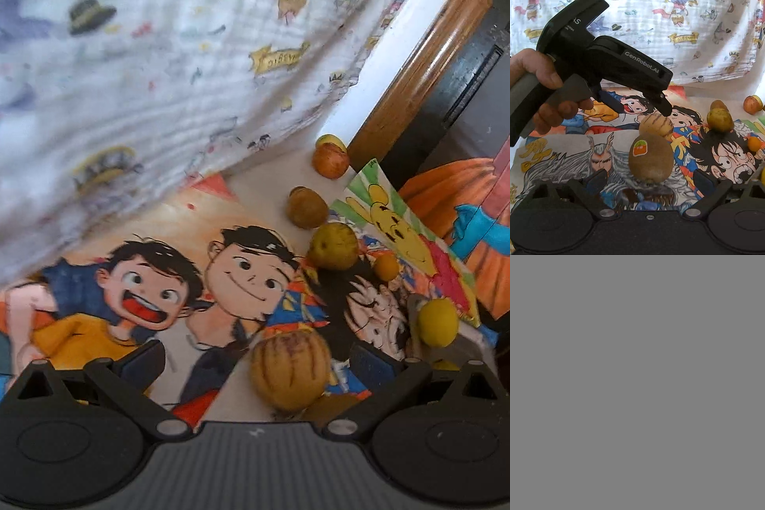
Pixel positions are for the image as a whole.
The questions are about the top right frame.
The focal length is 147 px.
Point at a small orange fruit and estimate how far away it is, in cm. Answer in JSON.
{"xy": [755, 143], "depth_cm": 25.6}
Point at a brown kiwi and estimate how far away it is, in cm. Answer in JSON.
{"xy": [651, 157], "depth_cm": 15.7}
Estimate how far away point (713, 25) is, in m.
0.24
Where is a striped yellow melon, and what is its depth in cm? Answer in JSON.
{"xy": [656, 125], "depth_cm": 20.4}
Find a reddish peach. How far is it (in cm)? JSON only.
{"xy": [751, 104], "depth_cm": 39.7}
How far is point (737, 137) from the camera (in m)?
0.30
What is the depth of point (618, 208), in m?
0.14
